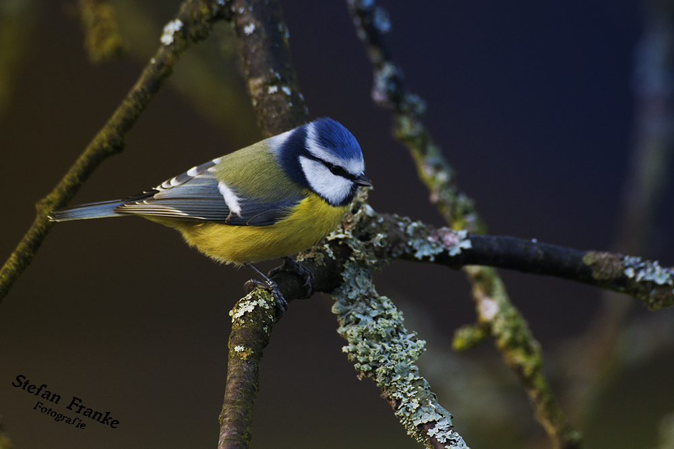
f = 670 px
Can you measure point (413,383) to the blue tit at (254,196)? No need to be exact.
0.09 m
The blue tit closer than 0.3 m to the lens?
yes
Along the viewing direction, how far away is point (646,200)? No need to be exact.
0.31 m
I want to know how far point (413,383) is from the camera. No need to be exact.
0.17 m
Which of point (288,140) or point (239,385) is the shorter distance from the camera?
point (239,385)
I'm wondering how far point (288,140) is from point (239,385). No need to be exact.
0.10 m
